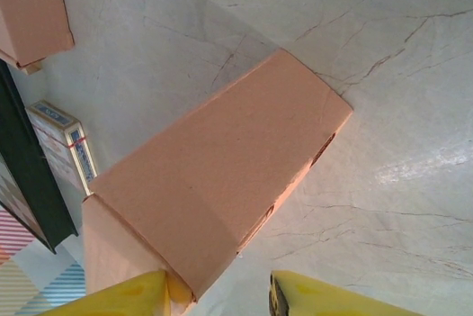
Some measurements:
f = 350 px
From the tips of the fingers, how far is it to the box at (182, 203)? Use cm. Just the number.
2.5

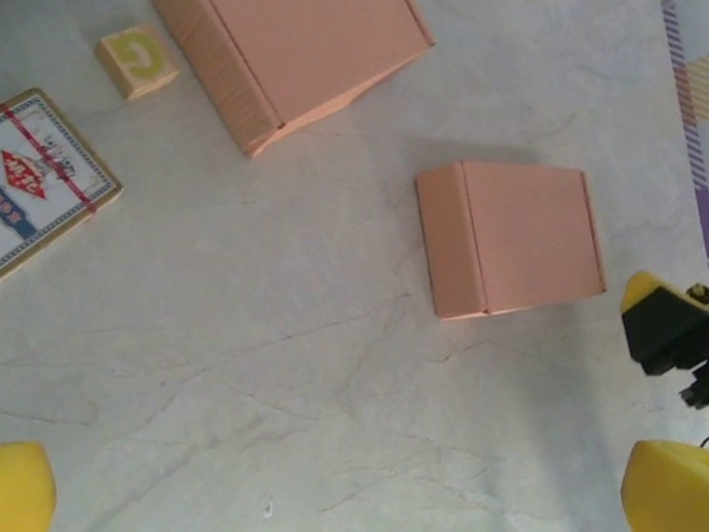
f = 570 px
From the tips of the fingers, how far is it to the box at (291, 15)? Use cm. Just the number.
28.1

